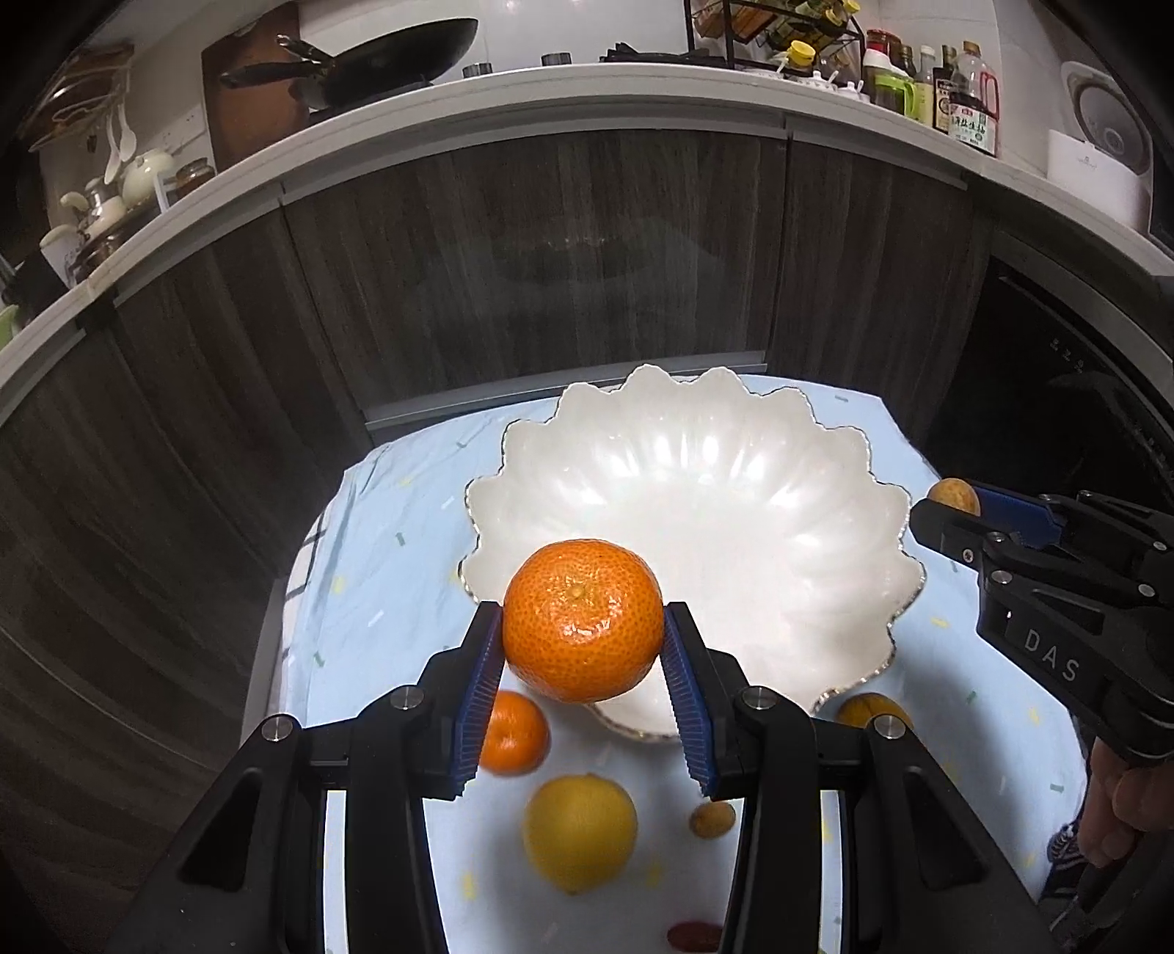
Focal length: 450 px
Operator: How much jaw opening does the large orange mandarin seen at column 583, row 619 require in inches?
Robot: 1.6 in
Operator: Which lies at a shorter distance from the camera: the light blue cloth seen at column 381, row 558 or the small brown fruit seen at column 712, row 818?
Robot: the small brown fruit
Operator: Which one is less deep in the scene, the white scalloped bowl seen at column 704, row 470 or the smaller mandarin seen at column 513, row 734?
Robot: the smaller mandarin
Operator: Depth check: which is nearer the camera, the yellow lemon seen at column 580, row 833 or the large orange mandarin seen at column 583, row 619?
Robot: the large orange mandarin
